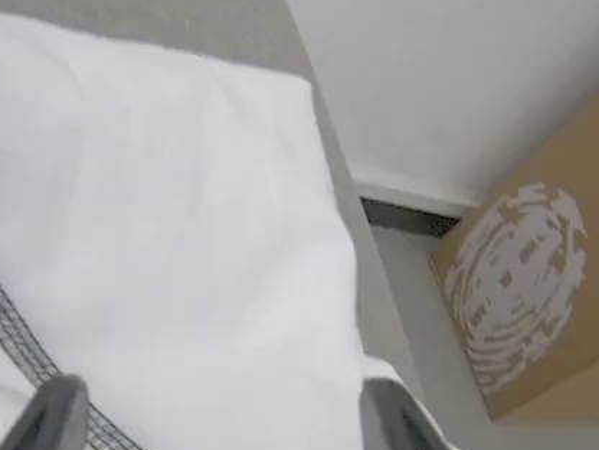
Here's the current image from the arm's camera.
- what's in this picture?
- a white piece of fabric lies on a grey surface beneath gripper fingers, with a brown cardboard box with a round pale design off to the right near a pale wall.
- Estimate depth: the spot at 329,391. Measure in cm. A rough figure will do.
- 19 centimetres.
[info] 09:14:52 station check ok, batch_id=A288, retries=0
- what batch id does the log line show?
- batch id A288
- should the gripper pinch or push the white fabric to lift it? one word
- pinch
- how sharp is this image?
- it's fairly soft and blurry, with little fine detail.
